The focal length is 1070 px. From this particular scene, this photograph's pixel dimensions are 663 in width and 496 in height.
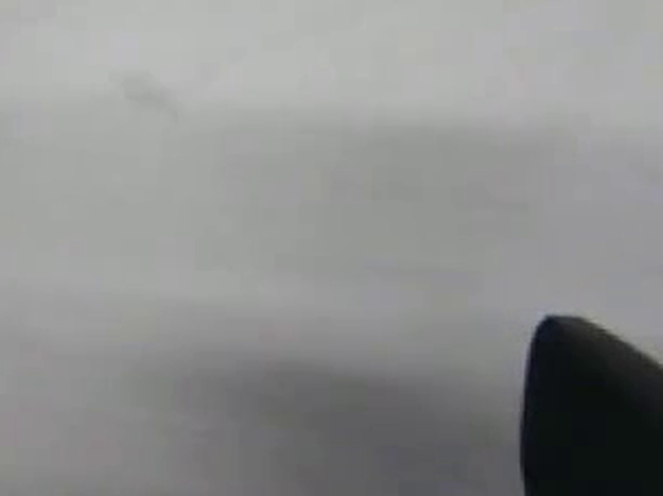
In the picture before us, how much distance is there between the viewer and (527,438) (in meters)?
0.12

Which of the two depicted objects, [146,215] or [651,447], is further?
[146,215]

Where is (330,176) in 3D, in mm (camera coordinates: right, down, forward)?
(0, -13, 188)

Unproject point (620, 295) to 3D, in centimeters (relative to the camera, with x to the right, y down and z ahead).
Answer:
(4.7, 0.7, 18.7)

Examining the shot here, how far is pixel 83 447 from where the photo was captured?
0.20 m

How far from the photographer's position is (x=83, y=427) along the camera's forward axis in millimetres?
197

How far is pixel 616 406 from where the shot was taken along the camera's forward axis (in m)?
0.10

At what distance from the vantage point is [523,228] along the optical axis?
0.19m

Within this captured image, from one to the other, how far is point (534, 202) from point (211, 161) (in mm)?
56

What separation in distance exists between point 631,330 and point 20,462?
111 mm

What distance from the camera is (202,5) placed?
0.613 ft

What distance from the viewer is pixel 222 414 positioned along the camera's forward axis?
0.637 feet

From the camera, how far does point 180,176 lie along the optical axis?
0.19 meters

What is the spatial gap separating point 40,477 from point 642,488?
0.13 metres

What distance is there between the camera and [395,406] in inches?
7.55

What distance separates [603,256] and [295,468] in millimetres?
64

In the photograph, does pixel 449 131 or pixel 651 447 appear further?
pixel 449 131

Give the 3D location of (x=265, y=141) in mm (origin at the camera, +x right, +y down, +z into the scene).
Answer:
(-12, -19, 188)

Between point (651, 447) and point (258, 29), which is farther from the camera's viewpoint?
point (258, 29)

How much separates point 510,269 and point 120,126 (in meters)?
0.07

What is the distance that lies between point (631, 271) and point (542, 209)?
17 millimetres
